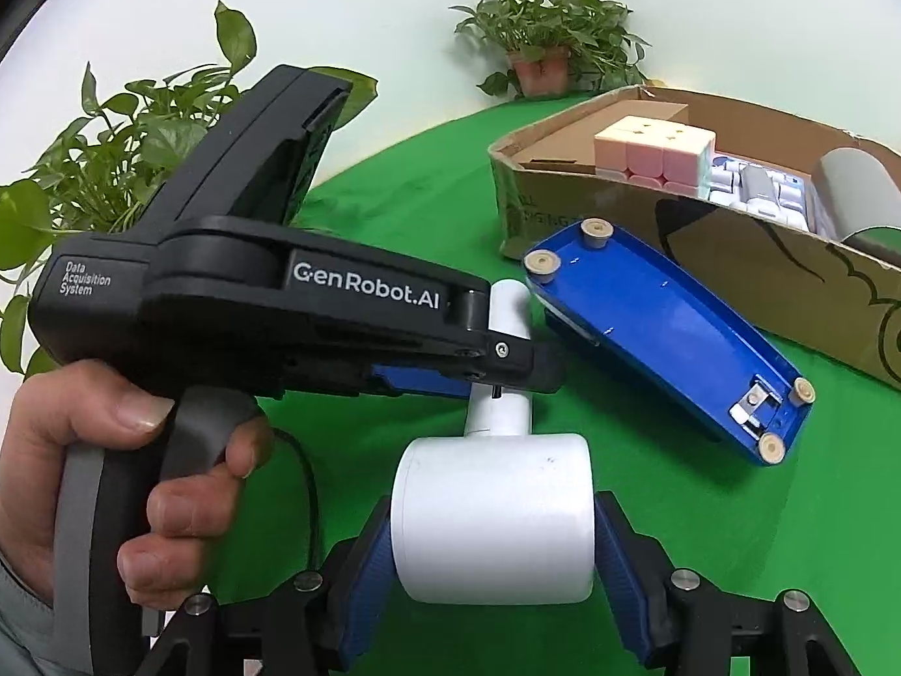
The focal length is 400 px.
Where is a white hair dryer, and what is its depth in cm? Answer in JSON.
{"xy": [491, 519], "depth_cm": 10.4}
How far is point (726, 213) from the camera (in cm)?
15.2
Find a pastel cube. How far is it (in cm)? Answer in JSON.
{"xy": [655, 147], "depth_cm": 15.3}
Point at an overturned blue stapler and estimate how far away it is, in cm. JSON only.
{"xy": [663, 335], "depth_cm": 15.1}
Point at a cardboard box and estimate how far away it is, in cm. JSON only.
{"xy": [787, 258], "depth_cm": 14.4}
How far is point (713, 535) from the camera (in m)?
0.13
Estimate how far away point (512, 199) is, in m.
0.23
